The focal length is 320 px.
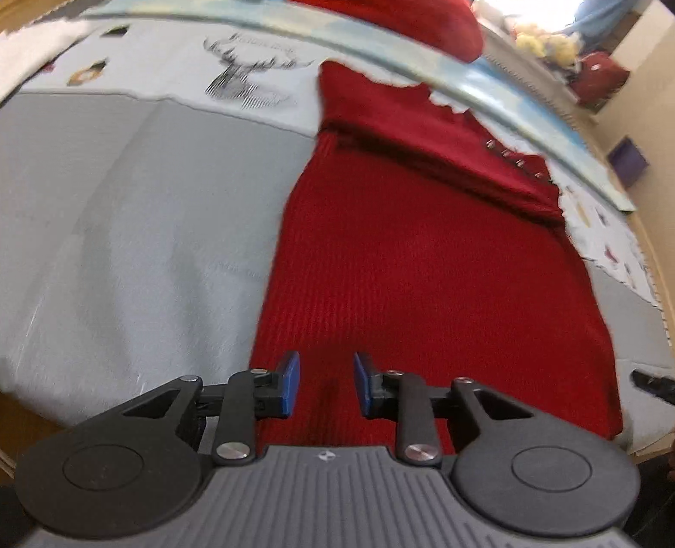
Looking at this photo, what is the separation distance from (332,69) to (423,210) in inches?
9.98

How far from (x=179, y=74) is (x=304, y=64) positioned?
0.200m

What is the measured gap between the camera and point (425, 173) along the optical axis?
1.212 feet

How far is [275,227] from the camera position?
26.6cm

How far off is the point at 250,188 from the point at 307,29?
0.486m

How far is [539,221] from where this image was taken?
17.11 inches

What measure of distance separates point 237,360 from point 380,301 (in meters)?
0.116

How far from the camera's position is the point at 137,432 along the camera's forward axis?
0.058 m

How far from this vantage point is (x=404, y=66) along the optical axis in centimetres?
56.4

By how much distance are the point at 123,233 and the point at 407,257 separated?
9.47 inches

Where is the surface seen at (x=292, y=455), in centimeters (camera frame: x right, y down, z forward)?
(-0.9, 3.7, 5.9)

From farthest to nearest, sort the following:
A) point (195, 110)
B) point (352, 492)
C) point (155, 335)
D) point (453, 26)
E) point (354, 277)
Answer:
point (453, 26) → point (195, 110) → point (354, 277) → point (155, 335) → point (352, 492)

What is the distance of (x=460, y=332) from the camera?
26.7 centimetres

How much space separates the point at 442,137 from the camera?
1.329ft

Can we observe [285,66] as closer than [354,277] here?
No

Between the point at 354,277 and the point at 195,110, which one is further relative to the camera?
the point at 195,110

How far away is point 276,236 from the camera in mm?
262

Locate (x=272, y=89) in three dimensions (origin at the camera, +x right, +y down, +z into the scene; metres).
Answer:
(-0.084, -0.245, 0.375)

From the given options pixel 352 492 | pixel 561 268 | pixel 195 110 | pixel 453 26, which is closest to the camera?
pixel 352 492

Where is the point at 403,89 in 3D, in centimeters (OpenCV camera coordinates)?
(11.0, -30.8, 47.1)

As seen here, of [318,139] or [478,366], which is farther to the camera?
[318,139]

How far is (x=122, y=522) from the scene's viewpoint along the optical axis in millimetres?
33

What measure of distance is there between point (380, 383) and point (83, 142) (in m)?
0.350
